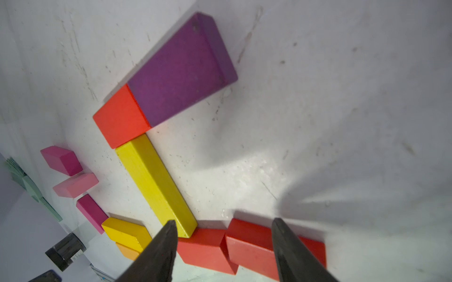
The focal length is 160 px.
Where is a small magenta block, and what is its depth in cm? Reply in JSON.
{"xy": [62, 160], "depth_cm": 19.9}
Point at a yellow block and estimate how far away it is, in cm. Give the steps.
Pixel: (137, 154)
Endpoints: (129, 141), (186, 237)
Size in pixels = √((186 − 129)² + (237 − 141)²) = 112 px
True size ≈ 8.8 cm
Distance from the camera = focal length × true size / size in pixels = 160 × 8.8 / 112 = 12.6 cm
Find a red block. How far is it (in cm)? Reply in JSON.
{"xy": [203, 250], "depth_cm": 13.1}
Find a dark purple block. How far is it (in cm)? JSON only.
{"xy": [189, 69], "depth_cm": 7.2}
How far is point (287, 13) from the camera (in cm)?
6.1
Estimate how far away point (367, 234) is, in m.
0.082
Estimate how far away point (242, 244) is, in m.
0.108
